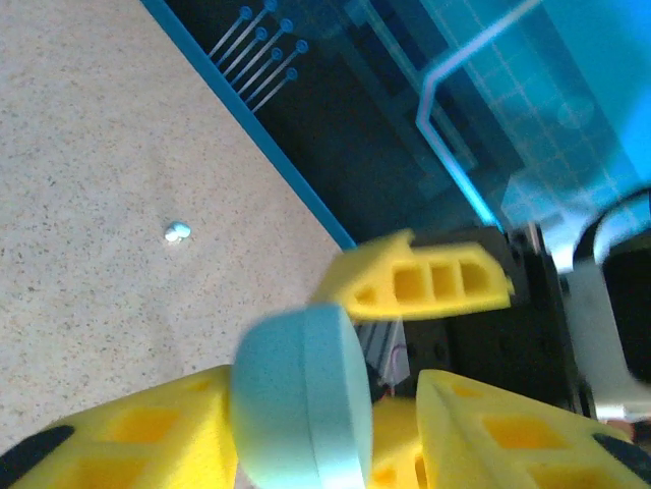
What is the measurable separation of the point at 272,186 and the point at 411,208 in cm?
23.3

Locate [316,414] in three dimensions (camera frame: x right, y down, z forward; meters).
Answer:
(-0.001, 0.029, 0.067)

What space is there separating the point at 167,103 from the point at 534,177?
52.2 cm

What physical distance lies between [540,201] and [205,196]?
0.483 metres

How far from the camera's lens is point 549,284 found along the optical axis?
0.137 m

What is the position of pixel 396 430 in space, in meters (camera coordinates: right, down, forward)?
(0.020, 0.053, 0.112)

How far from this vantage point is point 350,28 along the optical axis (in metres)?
0.558

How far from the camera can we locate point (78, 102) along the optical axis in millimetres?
400

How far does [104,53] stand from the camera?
45.9 centimetres

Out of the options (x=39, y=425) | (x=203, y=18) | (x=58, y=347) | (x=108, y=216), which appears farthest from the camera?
(x=203, y=18)

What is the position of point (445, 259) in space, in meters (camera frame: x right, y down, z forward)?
(0.037, 0.005, 0.122)

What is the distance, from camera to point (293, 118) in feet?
2.121

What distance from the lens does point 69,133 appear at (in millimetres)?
376

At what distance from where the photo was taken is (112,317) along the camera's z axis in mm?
327

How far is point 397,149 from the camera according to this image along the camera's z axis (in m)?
0.618

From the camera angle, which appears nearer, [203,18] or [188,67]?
[188,67]

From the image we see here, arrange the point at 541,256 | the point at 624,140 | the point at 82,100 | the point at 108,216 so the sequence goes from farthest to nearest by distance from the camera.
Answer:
the point at 624,140
the point at 82,100
the point at 108,216
the point at 541,256

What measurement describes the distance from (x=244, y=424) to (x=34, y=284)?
0.301m

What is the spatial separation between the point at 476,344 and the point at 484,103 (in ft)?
1.608

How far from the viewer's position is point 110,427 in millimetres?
63

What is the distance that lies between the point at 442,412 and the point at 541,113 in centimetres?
58.1

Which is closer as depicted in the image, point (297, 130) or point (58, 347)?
point (58, 347)

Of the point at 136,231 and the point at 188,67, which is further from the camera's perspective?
the point at 188,67
